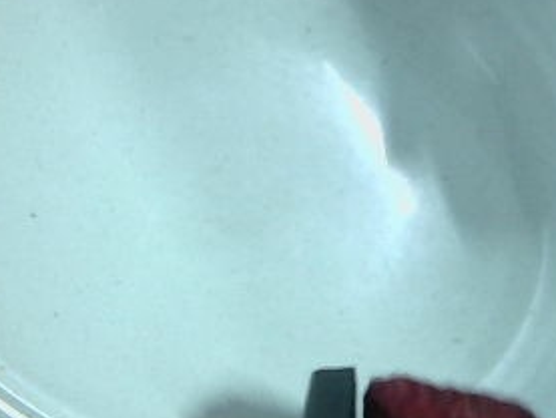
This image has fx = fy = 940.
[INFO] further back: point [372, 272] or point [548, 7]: point [372, 272]
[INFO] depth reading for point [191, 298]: 20.8 centimeters
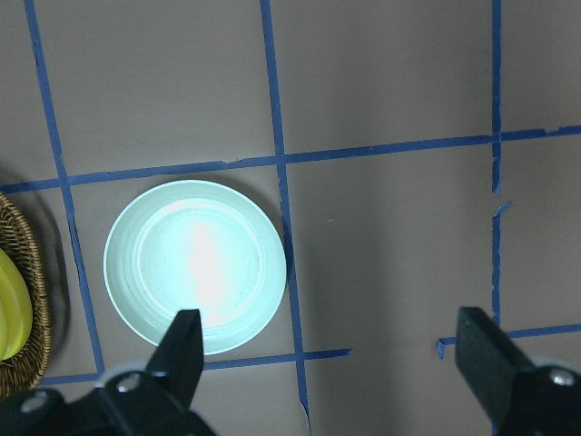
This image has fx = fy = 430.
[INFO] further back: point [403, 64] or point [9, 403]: point [403, 64]
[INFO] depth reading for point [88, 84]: 44.3 centimeters
